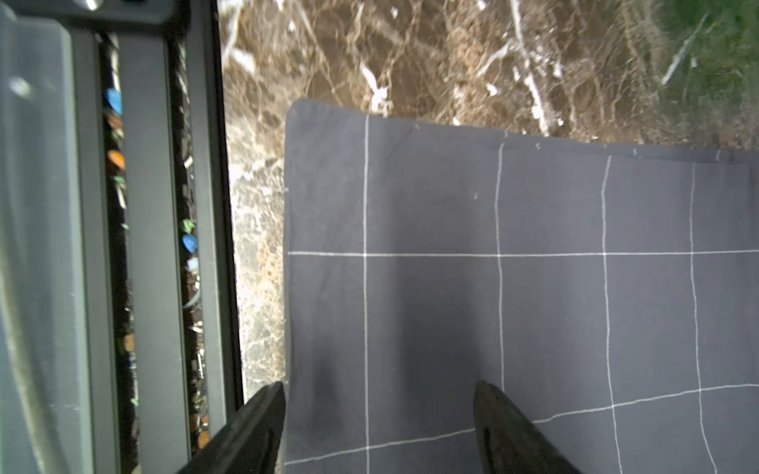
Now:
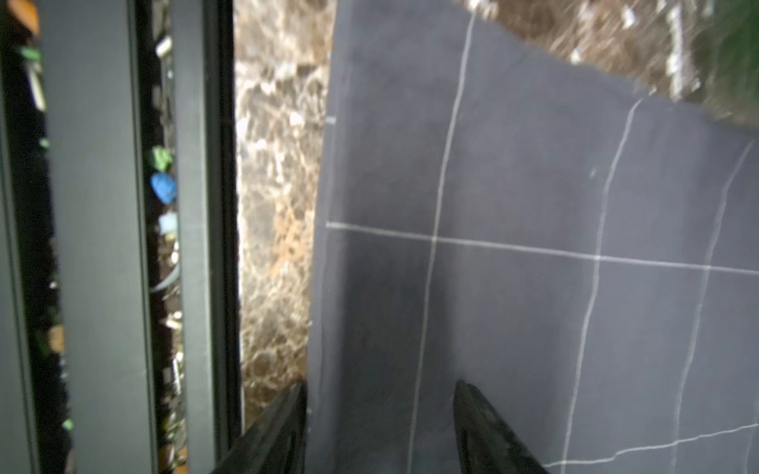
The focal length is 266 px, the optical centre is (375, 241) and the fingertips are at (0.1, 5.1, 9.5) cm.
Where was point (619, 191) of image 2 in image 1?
[505, 204]
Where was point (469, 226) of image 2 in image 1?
[391, 244]
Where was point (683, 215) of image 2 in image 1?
[563, 214]
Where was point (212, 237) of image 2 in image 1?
[219, 269]
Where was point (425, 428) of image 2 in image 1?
[375, 393]
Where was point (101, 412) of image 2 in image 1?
[154, 391]
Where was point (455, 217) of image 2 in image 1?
[379, 239]
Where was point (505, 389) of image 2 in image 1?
[437, 359]
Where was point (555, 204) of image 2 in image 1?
[456, 219]
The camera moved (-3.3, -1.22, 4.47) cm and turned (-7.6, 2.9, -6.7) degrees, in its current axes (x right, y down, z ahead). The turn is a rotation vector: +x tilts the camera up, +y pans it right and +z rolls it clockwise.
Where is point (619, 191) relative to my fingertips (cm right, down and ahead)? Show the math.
In image 1: (505, 204)
Lens distortion: small
With the camera's turn undone = (505, 204) rotated by (7.6, -2.9, 6.7) degrees = (497, 183)
Disparity in x = 497 - 619 = -122 px
Pixels from centre = 497 - 375 = 122 px
Depth = (focal length * move right - pixels from centre * move ahead) / disparity = (266 * (-3.3) - 122 * 4.47) / (-122) = (-877.8 - 545.34) / (-122) = -1423.14 / (-122) = 11.7 cm
Right of the camera = (x - centre x) * depth / focal length = (619 - 375) * 11.7 / 266 = 10.7 cm
Down from the camera = (y - centre y) * depth / focal length = (191 - 241) * 11.7 / 266 = -2.2 cm
From the fingertips = (right, down, depth) - fingertips = (10.7, -2.2, 11.7) - (0.1, 5.1, 9.5) = (10.6, -7.3, 2.2) cm
Between the fingers? no
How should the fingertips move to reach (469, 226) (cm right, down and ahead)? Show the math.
In image 1: (391, 244)
Lens distortion: small
With the camera's turn undone = (391, 244) rotated by (7.6, -2.9, 6.7) degrees = (379, 210)
Disparity in x = 379 - 469 = -90 px
Pixels from centre = 379 - 375 = 4 px
Depth = (focal length * move right - pixels from centre * move ahead) / disparity = (266 * (-3.3) - 4 * 4.47) / (-90) = (-877.8 - 17.88) / (-90) = -895.68 / (-90) = 10.0 cm
Right of the camera = (x - centre x) * depth / focal length = (469 - 375) * 10.0 / 266 = 3.5 cm
Down from the camera = (y - centre y) * depth / focal length = (226 - 241) * 10.0 / 266 = -0.6 cm
From the fingertips = (right, down, depth) - fingertips = (3.5, -0.6, 10.0) - (0.1, 5.1, 9.5) = (3.4, -5.7, 0.5) cm
Between the fingers? no
